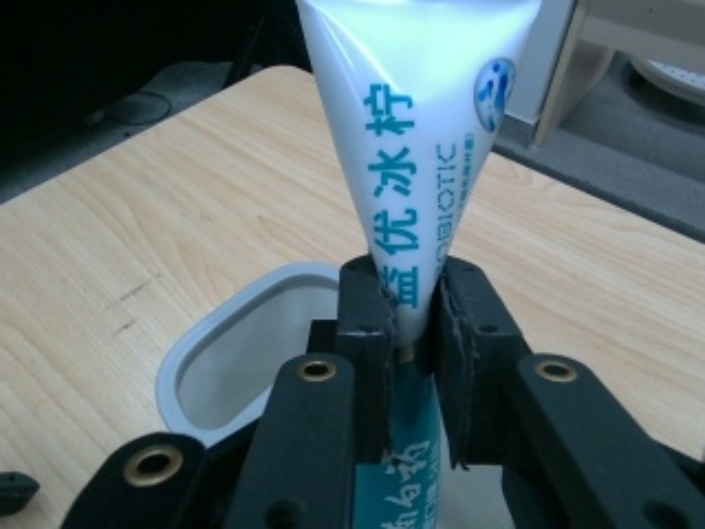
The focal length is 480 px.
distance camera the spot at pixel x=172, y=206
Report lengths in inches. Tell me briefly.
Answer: The depth of the spot at pixel x=172, y=206 is 14.3 in.
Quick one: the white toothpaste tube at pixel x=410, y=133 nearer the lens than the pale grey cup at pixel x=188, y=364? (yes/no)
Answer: yes
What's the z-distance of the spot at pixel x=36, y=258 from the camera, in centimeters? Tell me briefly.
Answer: The depth of the spot at pixel x=36, y=258 is 33.1 cm.
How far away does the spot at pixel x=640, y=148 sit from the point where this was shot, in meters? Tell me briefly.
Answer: The range from the camera to the spot at pixel x=640, y=148 is 1.398 m.
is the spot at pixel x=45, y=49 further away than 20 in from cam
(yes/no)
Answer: yes
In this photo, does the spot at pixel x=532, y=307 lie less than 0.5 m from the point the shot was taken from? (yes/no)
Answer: yes
